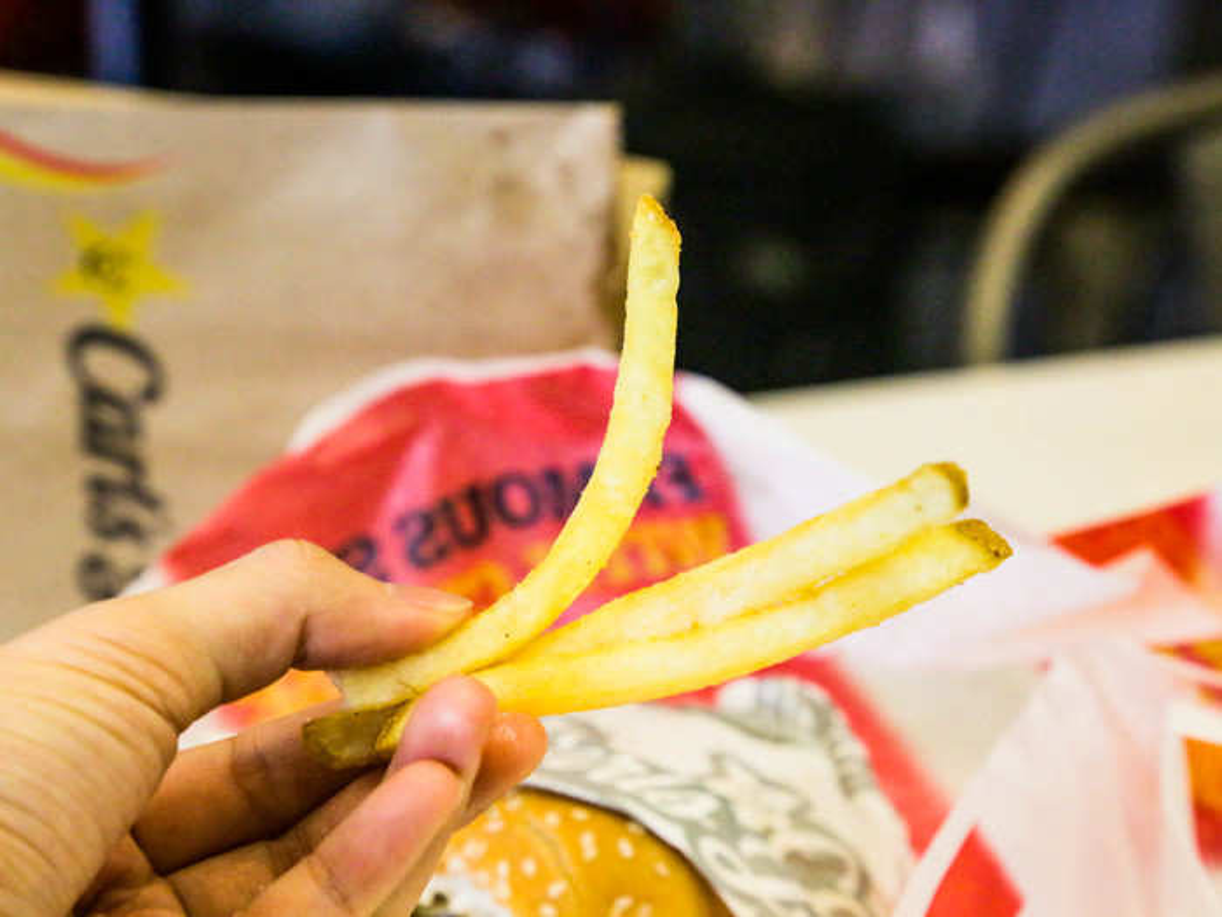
For the golden french fry at (x=741, y=634), the width is 0.7 centimetres.
The object referred to as the golden french fry at (x=741, y=634) is roughly 8.9 centimetres long.
Taking its longest dimension, the french fry at (x=692, y=601) measures about 9.6 centimetres.
In camera coordinates, the french fry at (x=692, y=601) has a depth of 25.5 centimetres.
